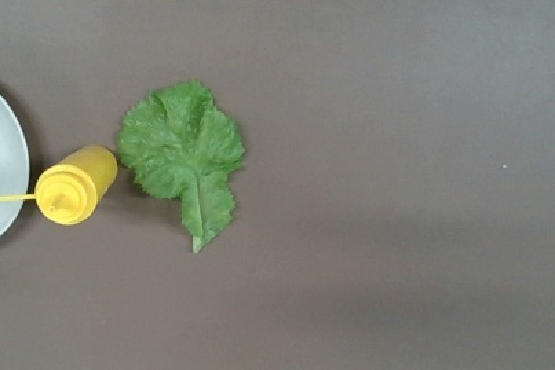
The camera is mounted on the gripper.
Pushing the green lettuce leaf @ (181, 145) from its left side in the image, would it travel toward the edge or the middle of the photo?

the middle

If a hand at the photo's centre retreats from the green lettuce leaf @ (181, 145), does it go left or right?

right

